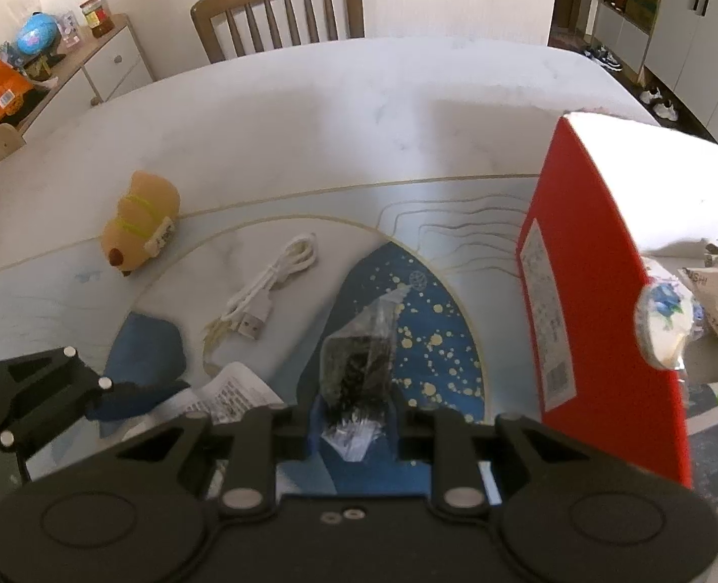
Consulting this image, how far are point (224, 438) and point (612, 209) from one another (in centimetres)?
15.4

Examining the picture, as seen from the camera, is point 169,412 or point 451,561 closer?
point 451,561

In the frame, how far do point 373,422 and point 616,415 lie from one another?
98mm

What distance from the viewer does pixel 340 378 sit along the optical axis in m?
0.12

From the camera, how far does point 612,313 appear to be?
93mm

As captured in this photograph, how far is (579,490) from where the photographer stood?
0.04 meters

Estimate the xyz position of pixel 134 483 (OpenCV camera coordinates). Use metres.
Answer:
(-0.048, 0.040, 0.045)

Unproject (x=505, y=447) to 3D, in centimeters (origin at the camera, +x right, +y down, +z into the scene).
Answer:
(4.0, 4.3, 7.3)

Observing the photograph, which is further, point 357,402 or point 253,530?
point 357,402

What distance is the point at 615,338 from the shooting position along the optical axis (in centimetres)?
9.1

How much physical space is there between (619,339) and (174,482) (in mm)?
143

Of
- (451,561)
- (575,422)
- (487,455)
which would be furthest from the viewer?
(575,422)

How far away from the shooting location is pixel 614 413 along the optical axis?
0.282 ft

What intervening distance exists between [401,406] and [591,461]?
67 mm

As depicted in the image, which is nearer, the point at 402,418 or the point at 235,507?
the point at 235,507

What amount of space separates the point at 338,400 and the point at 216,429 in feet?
0.16

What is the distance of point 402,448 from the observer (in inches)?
3.54

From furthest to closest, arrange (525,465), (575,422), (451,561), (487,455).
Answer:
(575,422)
(487,455)
(525,465)
(451,561)

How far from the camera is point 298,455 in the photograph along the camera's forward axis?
88 millimetres

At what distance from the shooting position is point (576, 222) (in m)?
0.12

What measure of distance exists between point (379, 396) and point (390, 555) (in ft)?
0.26

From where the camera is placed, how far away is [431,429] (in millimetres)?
91

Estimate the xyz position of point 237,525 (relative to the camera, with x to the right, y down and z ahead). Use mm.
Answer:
(-22, 42, 43)
